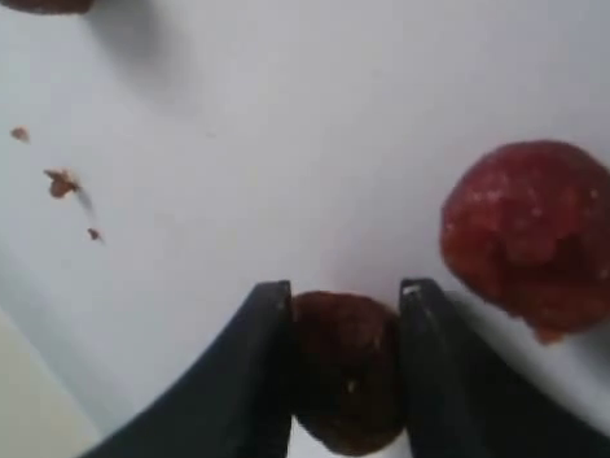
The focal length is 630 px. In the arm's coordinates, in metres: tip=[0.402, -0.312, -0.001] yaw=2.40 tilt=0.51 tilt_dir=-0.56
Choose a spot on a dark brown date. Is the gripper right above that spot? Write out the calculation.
Dark brown date: at (343, 370)
Spot straight below the gripper: (347, 327)
Error right in the picture ≈ 0.006 m
Error up in the picture ≈ 0.003 m
Picture right, in the arm's axes = (cos(yaw), sin(yaw)) = (cos(2.40), sin(2.40)) = (-0.737, 0.675)
Picture up, in the arm's axes = (-sin(yaw), cos(yaw)) = (-0.675, -0.737)
Move = error right × picture right + error up × picture up = 0.006 × (-0.737, 0.675) + 0.003 × (-0.675, -0.737) = (-0.006, 0.002) m
Goal = tip + move = (0.402, -0.312) + (-0.006, 0.002) = (0.396, -0.310) m
Distance to move = √((-0.006)² + 0.002²) = 0.006 m
Lined up (within 0.02 m)? 0.006 < 0.02, so yes
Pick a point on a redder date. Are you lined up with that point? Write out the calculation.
Redder date: at (542, 232)
Spot straight below the gripper: (347, 327)
Error right in the picture ≈ 0.033 m
Error up in the picture ≈ 0.035 m
Picture right, in the arm's axes = (cos(yaw), sin(yaw)) = (cos(2.40), sin(2.40)) = (-0.737, 0.675)
Picture up, in the arm's axes = (-sin(yaw), cos(yaw)) = (-0.675, -0.737)
Move = error right × picture right + error up × picture up = 0.033 × (-0.737, 0.675) + 0.035 × (-0.675, -0.737) = (-0.048, -0.004) m
Goal = tip + move = (0.402, -0.312) + (-0.048, -0.004) = (0.354, -0.316) m
Distance to move = √((-0.048)² + (-0.004)²) = 0.048 m
Lined up (within 0.02 m)? 0.048 ≥ 0.02, so no
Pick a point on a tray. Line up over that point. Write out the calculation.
Tray: at (354, 31)
Spot straight below the gripper: (347, 327)
Error right in the picture ≈ -0.007 m
Error up in the picture ≈ 0.052 m
Picture right, in the arm's axes = (cos(yaw), sin(yaw)) = (cos(2.40), sin(2.40)) = (-0.737, 0.675)
Picture up, in the arm's axes = (-sin(yaw), cos(yaw)) = (-0.675, -0.737)
Move = error right × picture right + error up × picture up = -0.007 × (-0.737, 0.675) + 0.052 × (-0.675, -0.737) = (-0.030, -0.043) m
Goal = tip + move = (0.402, -0.312) + (-0.030, -0.043) = (0.372, -0.355) m
Distance to move = √((-0.030)² + (-0.043)²) = 0.052 m
Already lined up (within 0.02 m)? 0.052 ≥ 0.02, so no
